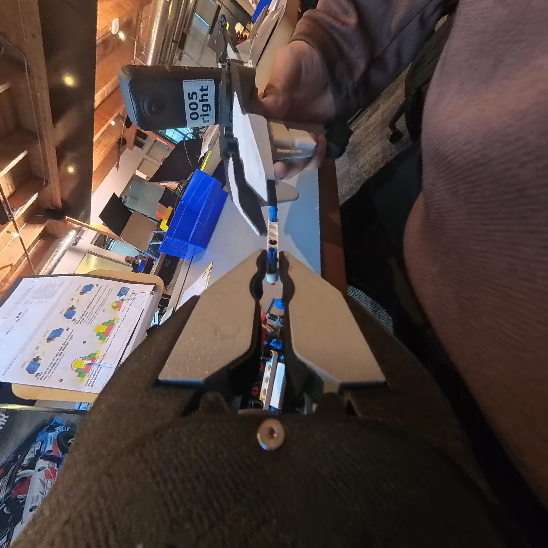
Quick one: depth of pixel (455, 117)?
3.8 inches.
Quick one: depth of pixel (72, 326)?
22.8 inches.
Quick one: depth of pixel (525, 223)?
2.8 inches.
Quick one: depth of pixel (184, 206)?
34.3 inches.
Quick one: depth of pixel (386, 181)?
11.0 inches.
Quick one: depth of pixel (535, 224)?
2.7 inches.
